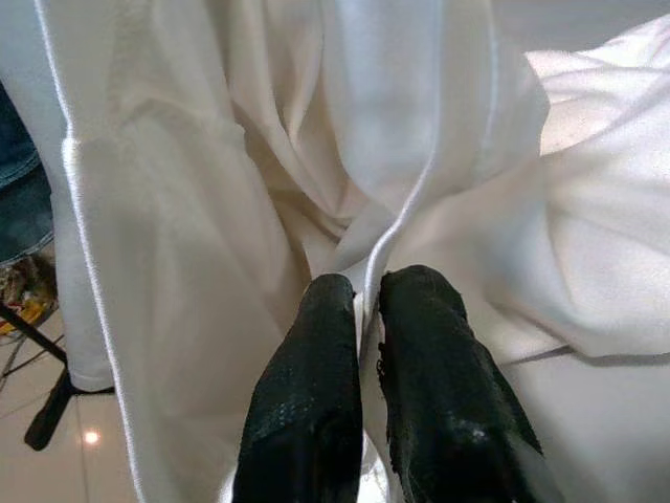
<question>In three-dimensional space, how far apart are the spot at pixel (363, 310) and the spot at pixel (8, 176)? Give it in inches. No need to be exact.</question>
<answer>31</answer>
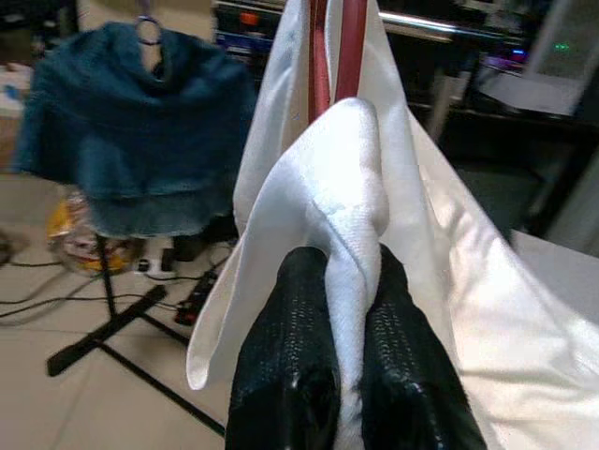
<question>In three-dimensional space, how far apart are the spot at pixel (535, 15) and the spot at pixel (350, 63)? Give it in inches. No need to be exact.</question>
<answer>50</answer>
